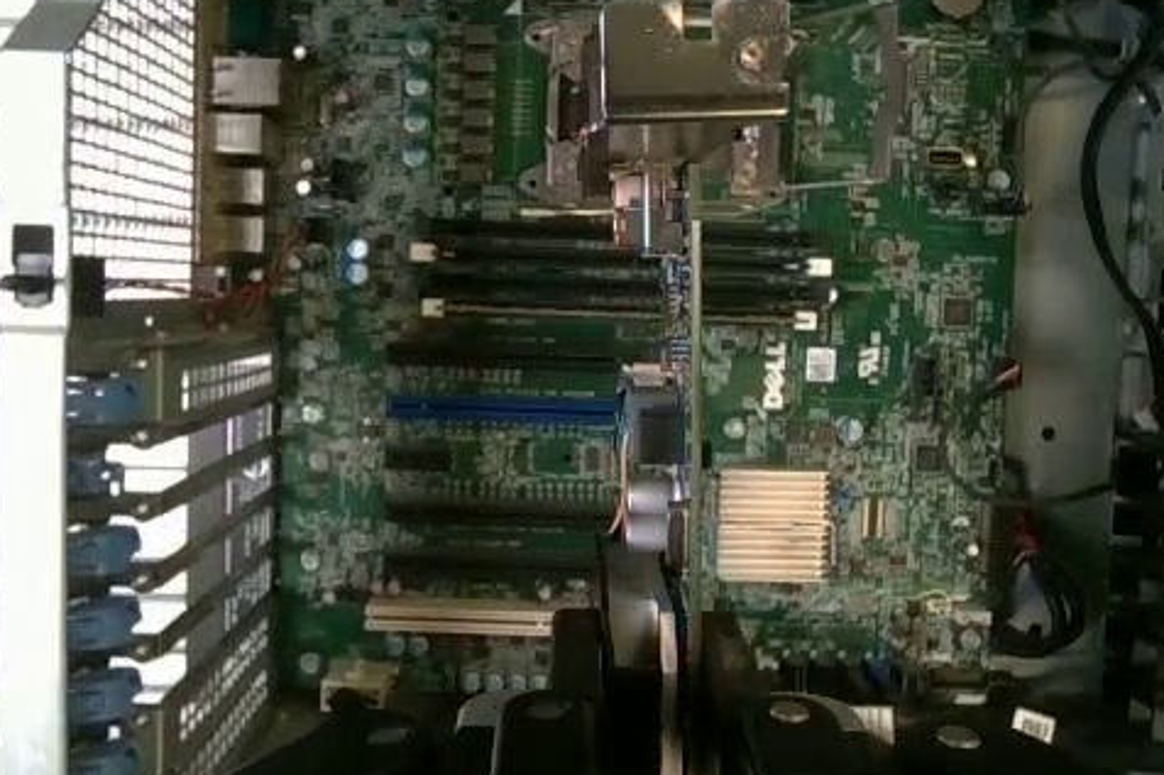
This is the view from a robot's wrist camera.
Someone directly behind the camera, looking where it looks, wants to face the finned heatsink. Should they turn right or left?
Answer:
Right
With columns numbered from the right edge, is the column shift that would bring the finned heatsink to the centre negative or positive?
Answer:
Positive
